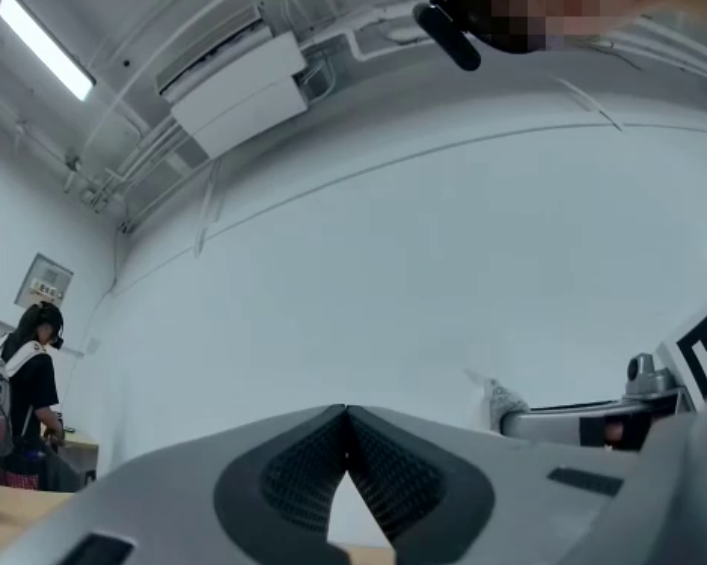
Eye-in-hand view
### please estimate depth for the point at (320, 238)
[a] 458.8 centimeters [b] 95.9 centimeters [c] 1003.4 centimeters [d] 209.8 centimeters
[b] 95.9 centimeters

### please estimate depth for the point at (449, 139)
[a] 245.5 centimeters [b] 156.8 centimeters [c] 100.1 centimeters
[c] 100.1 centimeters

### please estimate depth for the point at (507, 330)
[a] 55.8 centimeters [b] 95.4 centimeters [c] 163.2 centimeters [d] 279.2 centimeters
[a] 55.8 centimeters

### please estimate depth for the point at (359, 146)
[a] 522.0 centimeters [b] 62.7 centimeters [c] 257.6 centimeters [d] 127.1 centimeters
[d] 127.1 centimeters

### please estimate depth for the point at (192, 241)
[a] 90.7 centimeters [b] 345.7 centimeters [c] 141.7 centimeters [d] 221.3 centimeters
[c] 141.7 centimeters

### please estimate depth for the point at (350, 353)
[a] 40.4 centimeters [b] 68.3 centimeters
[b] 68.3 centimeters

